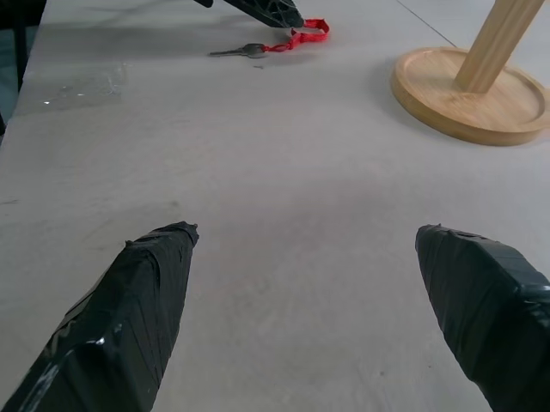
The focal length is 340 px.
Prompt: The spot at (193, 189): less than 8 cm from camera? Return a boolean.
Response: false

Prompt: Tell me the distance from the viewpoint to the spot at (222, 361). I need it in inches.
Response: The spot at (222, 361) sits about 5.3 in away.

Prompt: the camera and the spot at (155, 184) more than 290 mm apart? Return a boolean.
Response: false

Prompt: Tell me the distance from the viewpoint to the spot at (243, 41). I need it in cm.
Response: 30.8 cm from the camera.

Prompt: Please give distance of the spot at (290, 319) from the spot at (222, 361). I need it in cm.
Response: Somewhere around 3.3 cm.

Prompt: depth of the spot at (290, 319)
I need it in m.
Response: Roughly 0.148 m.

